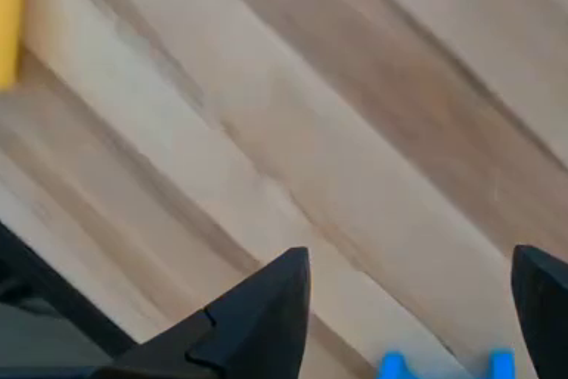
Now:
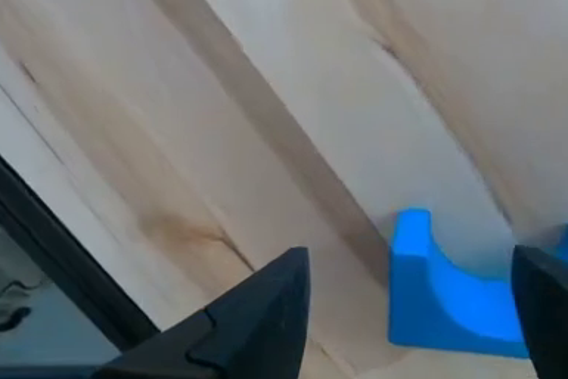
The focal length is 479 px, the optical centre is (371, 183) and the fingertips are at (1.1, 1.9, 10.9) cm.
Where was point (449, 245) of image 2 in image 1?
[420, 372]
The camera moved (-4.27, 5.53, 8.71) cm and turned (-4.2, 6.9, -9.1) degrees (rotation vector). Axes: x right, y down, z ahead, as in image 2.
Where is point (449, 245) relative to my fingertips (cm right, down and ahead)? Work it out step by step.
Same point in image 1: (420, 372)
Lens distortion: small
Without the rotation = (420, 372) rotated by (4.2, -6.9, 9.1) degrees = (335, 333)
Shift in x = 335 − 449 = -114 px
Pixels from centre = 335 − 371 = -36 px
Depth = (focal length × move right − pixels from centre × move ahead) ÷ shift = (479 × (-4.27) − (-36) × 8.71) ÷ (-114) = (-2045.33 − (-313.56)) ÷ (-114) = -1731.77 ÷ (-114) = 15.2 cm
Right of the camera = (x − centre x) × depth ÷ focal length = (449 − 371) × 15.2 ÷ 479 = 2.5 cm
Down from the camera = (y − centre y) × depth ÷ focal length = (245 − 183) × 15.2 ÷ 479 = 2.0 cm
From the fingertips = (right, down, depth) − fingertips = (2.5, 2.0, 15.2) − (1.1, 1.9, 10.9) = (1.4, 0.1, 4.3) cm
Would closing now pinch that exact spot? no
